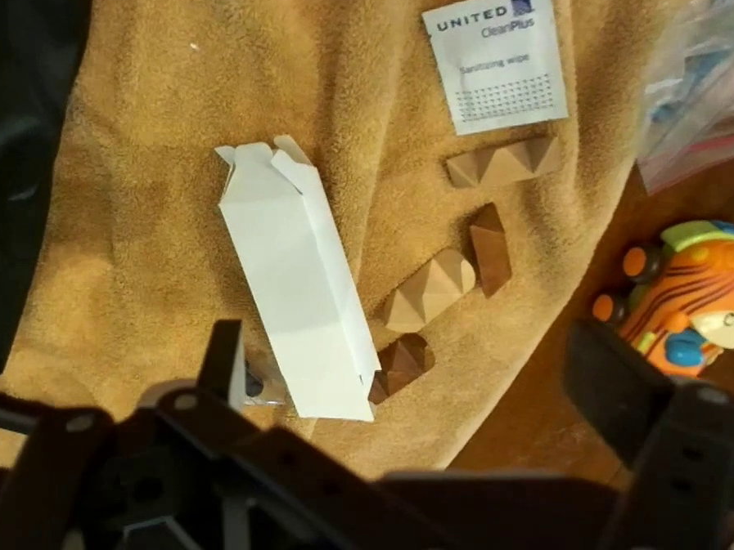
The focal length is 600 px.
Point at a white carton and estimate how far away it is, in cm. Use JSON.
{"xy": [303, 288], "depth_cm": 34.7}
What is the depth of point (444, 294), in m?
0.402
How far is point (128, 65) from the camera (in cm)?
32.3
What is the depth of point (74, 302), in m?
0.424
